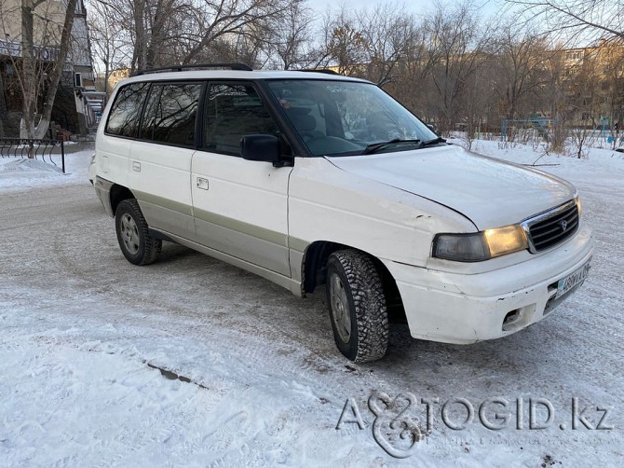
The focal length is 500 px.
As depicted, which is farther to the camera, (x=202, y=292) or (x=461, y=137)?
(x=461, y=137)

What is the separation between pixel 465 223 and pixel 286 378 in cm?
138

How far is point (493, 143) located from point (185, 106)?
16.8 metres

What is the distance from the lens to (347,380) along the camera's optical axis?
2965 mm

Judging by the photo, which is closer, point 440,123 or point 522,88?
point 440,123

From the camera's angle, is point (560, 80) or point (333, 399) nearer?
point (333, 399)

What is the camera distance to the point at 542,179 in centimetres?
333

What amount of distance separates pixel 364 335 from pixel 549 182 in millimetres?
1626

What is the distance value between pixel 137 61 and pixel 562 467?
21.6 meters

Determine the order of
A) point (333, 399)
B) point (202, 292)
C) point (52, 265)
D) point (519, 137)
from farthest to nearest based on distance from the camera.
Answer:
1. point (519, 137)
2. point (52, 265)
3. point (202, 292)
4. point (333, 399)

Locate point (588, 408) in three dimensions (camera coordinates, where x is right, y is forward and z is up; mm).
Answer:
(1496, 2688, -946)

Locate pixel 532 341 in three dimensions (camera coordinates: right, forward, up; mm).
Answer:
(1525, 3436, -745)

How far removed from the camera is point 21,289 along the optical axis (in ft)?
14.7

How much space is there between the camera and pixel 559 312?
388 cm

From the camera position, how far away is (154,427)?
8.26 ft

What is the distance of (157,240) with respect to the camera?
511 centimetres

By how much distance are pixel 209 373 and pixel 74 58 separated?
20.5 meters

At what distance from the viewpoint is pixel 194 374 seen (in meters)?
2.99

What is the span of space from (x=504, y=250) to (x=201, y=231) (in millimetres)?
2491

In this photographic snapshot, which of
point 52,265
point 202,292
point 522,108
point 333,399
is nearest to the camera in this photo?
point 333,399

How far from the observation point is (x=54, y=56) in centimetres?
1781

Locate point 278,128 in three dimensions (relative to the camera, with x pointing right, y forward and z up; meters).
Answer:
(-0.24, 3.47, 0.74)

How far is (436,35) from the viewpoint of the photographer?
92.5ft
